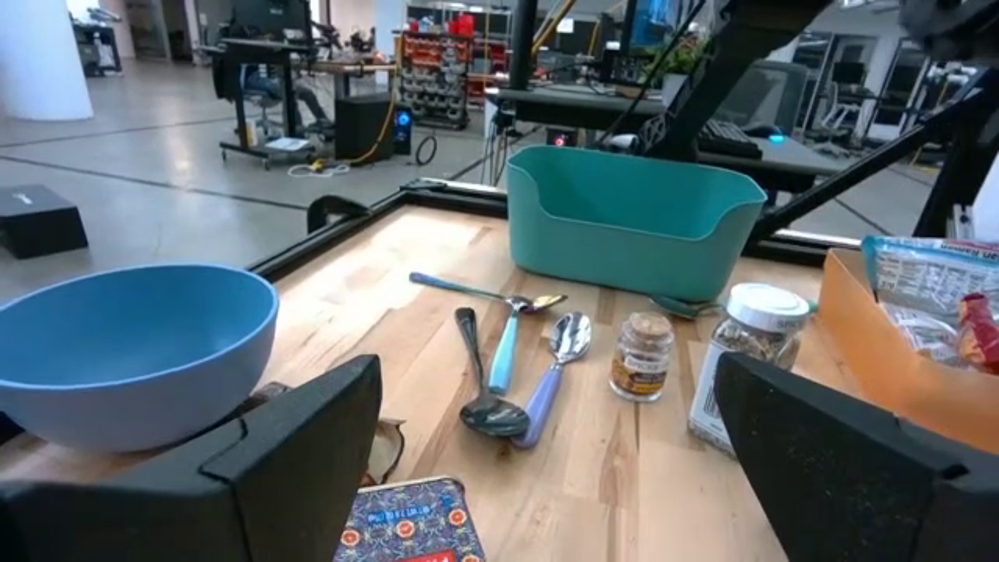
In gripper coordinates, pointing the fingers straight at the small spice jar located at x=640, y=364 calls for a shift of 86 mm to the right and 119 mm down.
